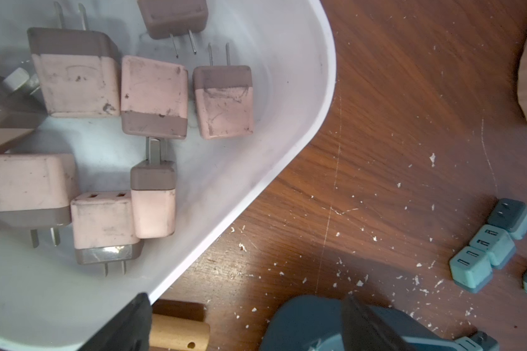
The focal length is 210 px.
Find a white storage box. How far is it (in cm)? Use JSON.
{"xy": [22, 299], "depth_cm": 12.6}
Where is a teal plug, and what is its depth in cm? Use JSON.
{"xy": [470, 267], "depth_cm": 28.4}
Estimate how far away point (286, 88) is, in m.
0.165
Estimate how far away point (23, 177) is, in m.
0.125
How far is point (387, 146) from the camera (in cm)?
23.3
